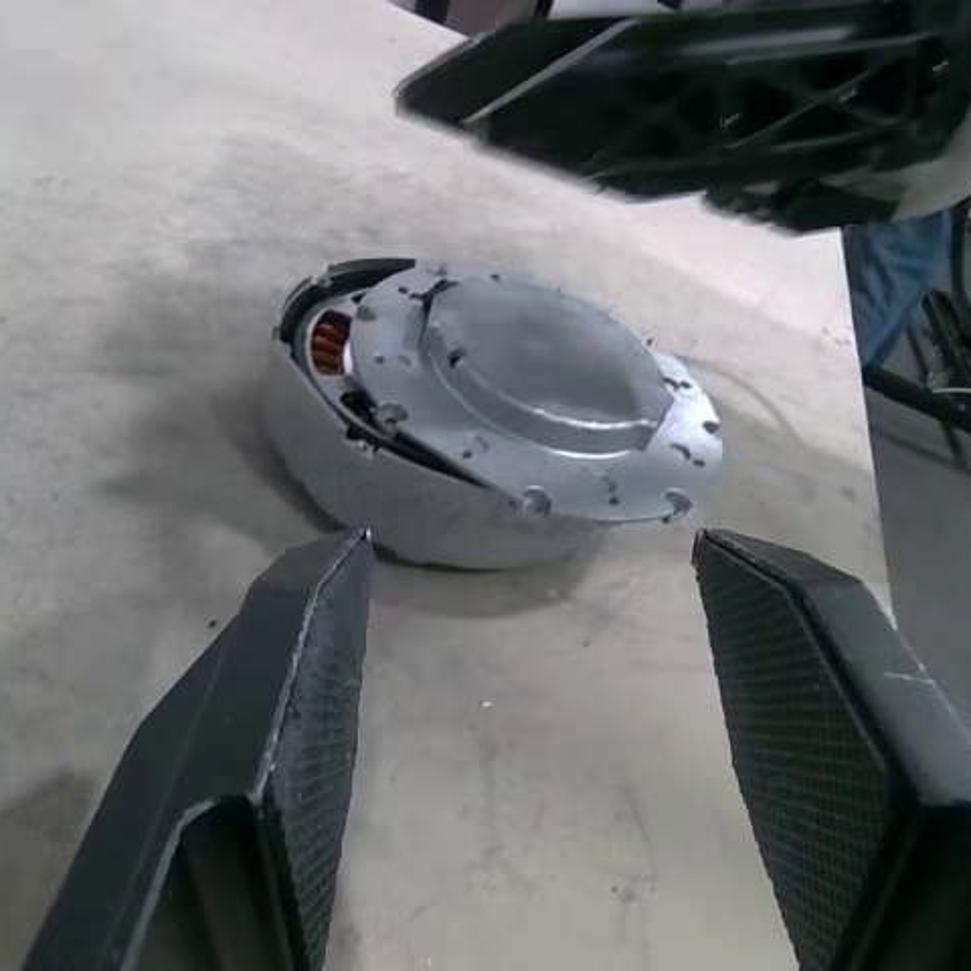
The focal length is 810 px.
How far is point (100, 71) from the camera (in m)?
0.304
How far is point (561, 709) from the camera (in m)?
0.152
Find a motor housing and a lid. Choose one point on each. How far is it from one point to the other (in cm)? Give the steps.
Motor housing: pixel (401, 476), depth ≈ 15.0 cm
Lid: pixel (537, 397), depth ≈ 16.1 cm
Gap across the image ≈ 3.1 cm
Depth gap = 16.1 − 15.0 = 1.1 cm
Total distance = √(gap across the image² + depth gap²) = √(3.1² + 1.1²) = 3.3 cm
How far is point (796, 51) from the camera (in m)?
0.116
